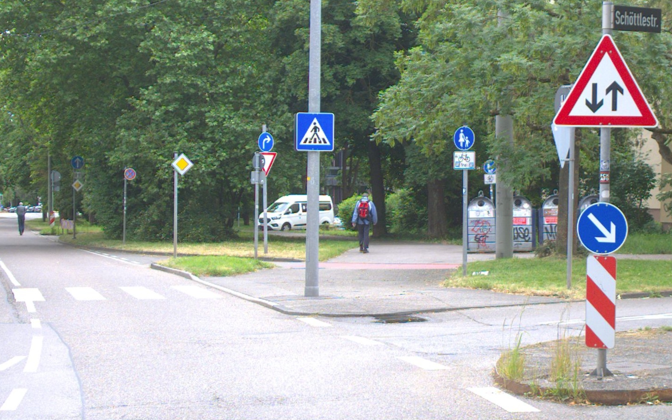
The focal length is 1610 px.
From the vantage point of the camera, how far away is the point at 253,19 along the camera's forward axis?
7247 centimetres

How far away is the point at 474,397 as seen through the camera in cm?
1295

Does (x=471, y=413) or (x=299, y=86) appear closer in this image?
(x=471, y=413)

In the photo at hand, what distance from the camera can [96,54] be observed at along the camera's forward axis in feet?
203

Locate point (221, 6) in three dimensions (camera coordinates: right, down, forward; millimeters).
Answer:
(-4300, -7556, 60457)

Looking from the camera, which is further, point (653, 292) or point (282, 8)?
point (282, 8)

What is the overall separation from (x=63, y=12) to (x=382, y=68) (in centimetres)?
1336

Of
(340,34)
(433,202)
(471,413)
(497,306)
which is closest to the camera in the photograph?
(471,413)

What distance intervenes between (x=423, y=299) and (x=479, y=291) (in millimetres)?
1987

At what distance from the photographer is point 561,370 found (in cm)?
1315

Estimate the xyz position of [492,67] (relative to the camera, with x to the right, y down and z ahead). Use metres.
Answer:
(2.92, -2.65, 30.10)

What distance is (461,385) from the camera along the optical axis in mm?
13698

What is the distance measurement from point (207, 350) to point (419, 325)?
4741mm

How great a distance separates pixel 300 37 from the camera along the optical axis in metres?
61.1

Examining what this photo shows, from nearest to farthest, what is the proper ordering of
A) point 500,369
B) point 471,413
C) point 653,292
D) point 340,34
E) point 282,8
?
1. point 471,413
2. point 500,369
3. point 653,292
4. point 340,34
5. point 282,8

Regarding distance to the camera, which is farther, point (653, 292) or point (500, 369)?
point (653, 292)

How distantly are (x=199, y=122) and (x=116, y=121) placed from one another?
26.0ft

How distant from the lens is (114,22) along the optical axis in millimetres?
60019

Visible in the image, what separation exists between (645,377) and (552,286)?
13.6m

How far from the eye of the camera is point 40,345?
18.0m

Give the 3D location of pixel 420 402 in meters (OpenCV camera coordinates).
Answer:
(0.66, 1.51, 12.64)

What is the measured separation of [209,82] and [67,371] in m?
45.2

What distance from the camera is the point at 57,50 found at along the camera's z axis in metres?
73.6
